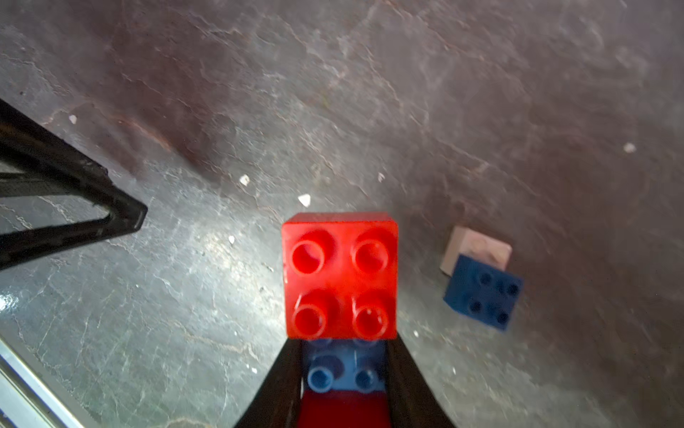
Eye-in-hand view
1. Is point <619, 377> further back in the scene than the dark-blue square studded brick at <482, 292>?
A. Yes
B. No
A
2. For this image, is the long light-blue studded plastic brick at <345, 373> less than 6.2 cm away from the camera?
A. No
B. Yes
A
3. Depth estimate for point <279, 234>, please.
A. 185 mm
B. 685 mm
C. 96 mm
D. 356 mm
A
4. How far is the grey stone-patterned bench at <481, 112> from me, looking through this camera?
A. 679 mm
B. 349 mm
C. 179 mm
C
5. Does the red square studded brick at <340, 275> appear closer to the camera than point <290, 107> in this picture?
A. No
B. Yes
B
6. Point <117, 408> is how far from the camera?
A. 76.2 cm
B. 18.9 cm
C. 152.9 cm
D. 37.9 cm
B
